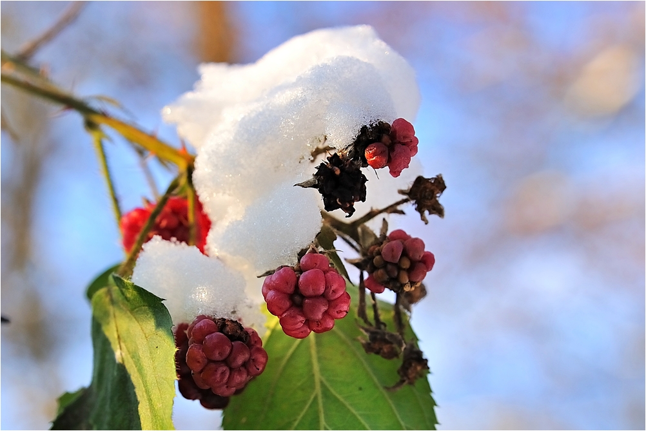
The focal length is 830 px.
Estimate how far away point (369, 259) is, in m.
0.142
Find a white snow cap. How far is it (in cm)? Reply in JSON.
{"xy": [280, 144], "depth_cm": 14.0}
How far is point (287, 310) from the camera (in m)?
0.126
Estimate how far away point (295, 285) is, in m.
0.127
